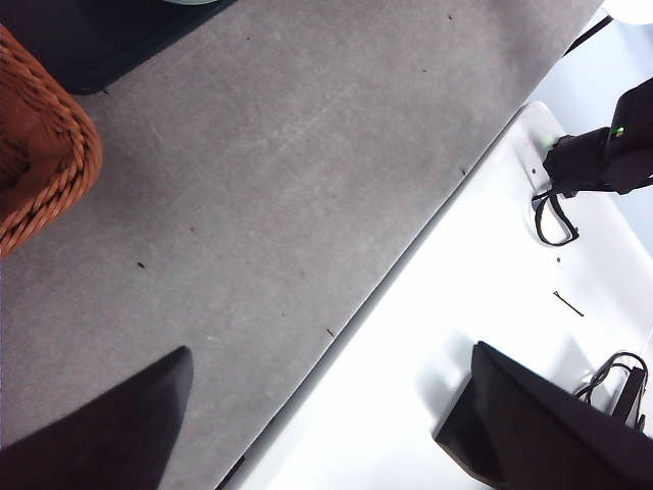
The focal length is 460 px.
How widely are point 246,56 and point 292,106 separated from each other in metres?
0.05

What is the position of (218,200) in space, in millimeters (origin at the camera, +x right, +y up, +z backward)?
(-87, 34, -351)

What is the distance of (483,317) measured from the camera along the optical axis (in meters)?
0.47

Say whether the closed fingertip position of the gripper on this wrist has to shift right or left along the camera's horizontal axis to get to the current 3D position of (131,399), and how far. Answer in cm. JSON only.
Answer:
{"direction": "left", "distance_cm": 4.1}

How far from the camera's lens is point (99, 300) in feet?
1.01

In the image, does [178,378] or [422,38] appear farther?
[422,38]

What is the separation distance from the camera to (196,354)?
0.34m

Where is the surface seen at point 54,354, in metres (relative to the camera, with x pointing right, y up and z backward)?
(-0.177, -0.069, -0.295)

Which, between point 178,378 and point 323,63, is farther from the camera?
point 323,63

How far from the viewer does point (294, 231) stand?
1.245 ft

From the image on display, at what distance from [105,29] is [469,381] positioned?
0.42m

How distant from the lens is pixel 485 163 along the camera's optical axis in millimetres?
485

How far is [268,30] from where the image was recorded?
0.38m

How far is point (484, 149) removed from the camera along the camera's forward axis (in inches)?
19.19

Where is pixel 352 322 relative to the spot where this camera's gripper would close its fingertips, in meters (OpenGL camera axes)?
(0.015, -0.037, -0.278)

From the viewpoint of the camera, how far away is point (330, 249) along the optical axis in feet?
1.29

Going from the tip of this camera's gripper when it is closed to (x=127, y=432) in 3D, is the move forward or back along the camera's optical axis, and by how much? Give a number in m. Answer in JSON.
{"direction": "back", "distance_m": 0.034}

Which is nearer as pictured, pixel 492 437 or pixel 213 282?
pixel 492 437

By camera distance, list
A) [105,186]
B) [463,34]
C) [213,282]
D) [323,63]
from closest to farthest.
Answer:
[105,186] → [213,282] → [323,63] → [463,34]

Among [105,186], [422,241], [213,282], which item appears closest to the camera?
[105,186]

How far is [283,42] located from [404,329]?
270 mm

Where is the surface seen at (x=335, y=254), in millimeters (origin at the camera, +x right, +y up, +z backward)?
(1, -8, -395)

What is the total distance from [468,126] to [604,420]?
437 millimetres

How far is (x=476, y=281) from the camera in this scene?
1.533 ft

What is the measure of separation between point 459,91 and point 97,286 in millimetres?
380

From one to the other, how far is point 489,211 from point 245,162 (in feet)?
0.86

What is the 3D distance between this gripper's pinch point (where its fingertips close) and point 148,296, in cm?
23.9
